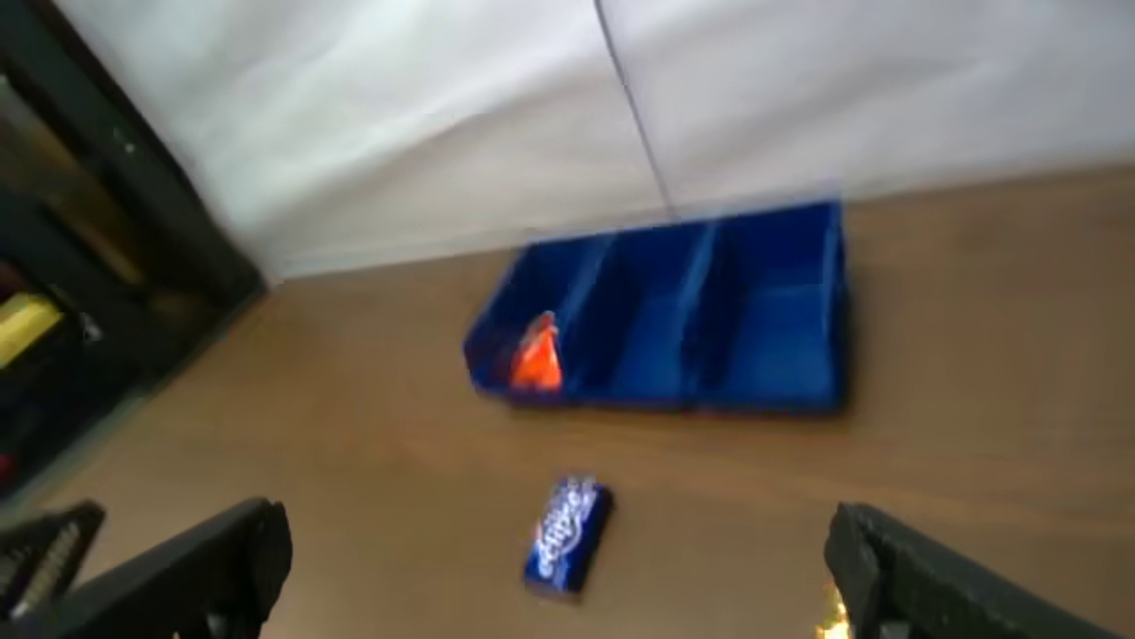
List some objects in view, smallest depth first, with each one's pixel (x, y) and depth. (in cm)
1. blue snack package: [568, 535]; 38.1 cm
2. blue compartment tray: [742, 311]; 49.6 cm
3. orange snack package: [536, 364]; 52.2 cm
4. black metal rack: [98, 217]; 96.8 cm

